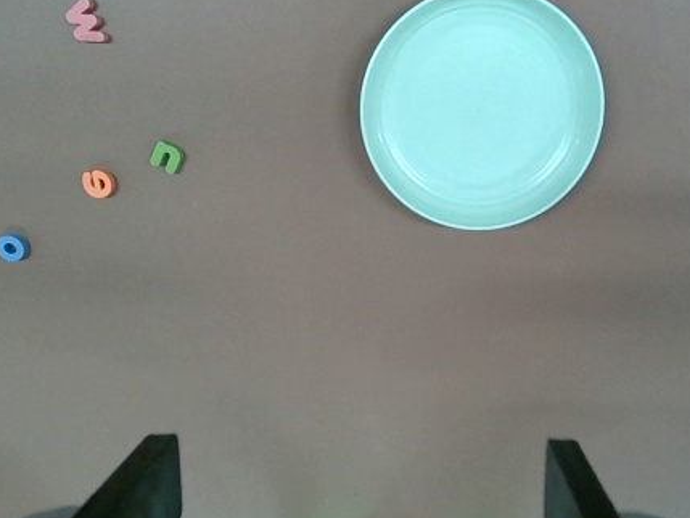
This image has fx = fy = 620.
Input: Can you measure the spot at pixel (227, 475) to the spot at pixel (89, 82) (mm)? Reply in plain English.
Output: From the spot at pixel (227, 475) to the spot at pixel (89, 82) it is 413 millimeters.
Input: Can you measure the spot at pixel (393, 168) to the spot at pixel (571, 184) (mm)? Reply in plain English.
Output: From the spot at pixel (393, 168) to the spot at pixel (571, 184) it is 151 millimeters.
Input: Can you measure the spot at pixel (179, 158) to the spot at pixel (82, 222) (mm)? Reply in plain English.
Output: From the spot at pixel (179, 158) to the spot at pixel (82, 222) it is 117 millimeters.
Input: Camera distance of the spot at pixel (131, 493) (mm)? Reply in plain English.
Output: From where the picture was taken, the spot at pixel (131, 493) is about 131 millimeters away.
